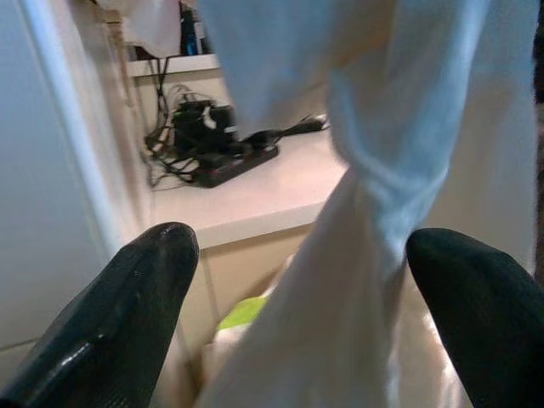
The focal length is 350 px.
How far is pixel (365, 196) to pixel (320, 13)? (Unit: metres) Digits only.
0.047
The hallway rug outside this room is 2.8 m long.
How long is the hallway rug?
2.8 m
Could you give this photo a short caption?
A robot gripper reaches toward a hanging piece of fabric near a pale shelf.
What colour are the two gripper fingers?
Black
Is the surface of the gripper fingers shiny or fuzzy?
Smooth and shiny
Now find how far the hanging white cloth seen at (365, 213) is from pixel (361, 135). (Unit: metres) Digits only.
0.020
